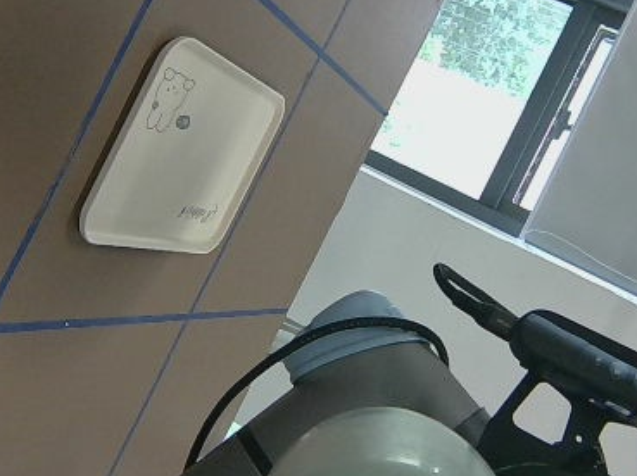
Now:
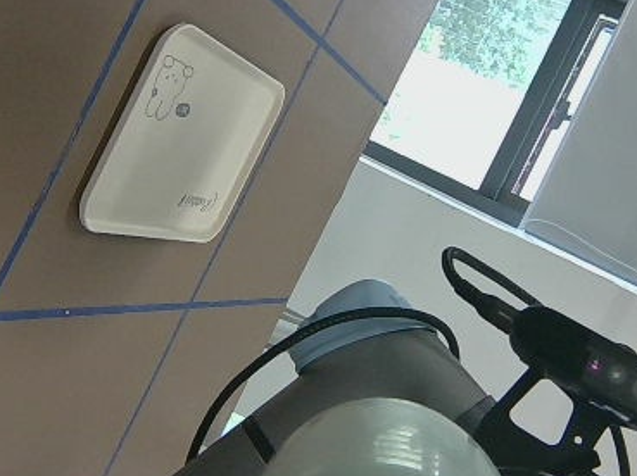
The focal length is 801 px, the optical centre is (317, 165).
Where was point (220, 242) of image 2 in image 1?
[220, 253]
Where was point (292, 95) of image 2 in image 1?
[293, 107]
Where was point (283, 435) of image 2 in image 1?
[278, 448]
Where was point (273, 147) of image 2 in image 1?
[273, 158]
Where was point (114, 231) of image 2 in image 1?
[115, 243]
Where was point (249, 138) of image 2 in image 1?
[249, 150]
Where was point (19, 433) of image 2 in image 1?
[18, 445]
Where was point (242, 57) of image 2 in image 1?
[243, 70]
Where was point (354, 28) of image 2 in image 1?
[355, 40]
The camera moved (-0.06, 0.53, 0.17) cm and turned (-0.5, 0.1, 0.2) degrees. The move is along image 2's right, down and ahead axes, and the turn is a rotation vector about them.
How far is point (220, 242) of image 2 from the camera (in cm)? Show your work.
Match in image 1: (220, 253)
Lens distortion: small
With the camera's turn undone = (220, 253) rotated by (0.5, -0.1, -0.2) degrees = (219, 246)
Shift in y = 246 − 242 = 4 px, too small to triangulate
Estimated depth ≈ 106.4 cm
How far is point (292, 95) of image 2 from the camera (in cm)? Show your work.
Match in image 1: (293, 107)
Lens distortion: small
With the camera's turn undone = (293, 107) rotated by (0.5, -0.1, -0.2) degrees = (291, 100)
Shift in y = 100 − 95 = 5 px, too small to triangulate
Estimated depth ≈ 106.3 cm
